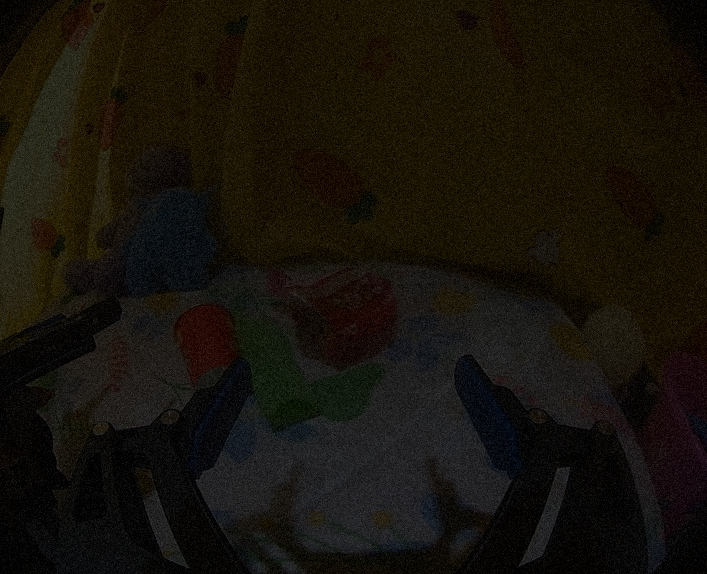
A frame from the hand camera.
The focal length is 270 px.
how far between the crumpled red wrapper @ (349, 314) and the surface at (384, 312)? 5.4 centimetres
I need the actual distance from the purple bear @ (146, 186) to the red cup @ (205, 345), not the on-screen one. 48.3 centimetres
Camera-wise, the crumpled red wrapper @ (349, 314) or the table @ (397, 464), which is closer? the table
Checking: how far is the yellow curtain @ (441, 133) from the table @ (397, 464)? 36.5 centimetres
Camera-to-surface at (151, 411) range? 19.7 centimetres
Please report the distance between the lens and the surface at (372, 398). 23.7 centimetres
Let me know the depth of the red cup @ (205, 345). 21.4 centimetres
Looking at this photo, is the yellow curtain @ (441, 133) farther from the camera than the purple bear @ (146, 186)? no
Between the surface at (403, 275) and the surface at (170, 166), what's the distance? 55.1 centimetres
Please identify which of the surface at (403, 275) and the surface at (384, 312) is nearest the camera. the surface at (384, 312)
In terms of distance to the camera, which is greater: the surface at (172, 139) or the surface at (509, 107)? the surface at (172, 139)
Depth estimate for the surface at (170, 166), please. 46.8 centimetres
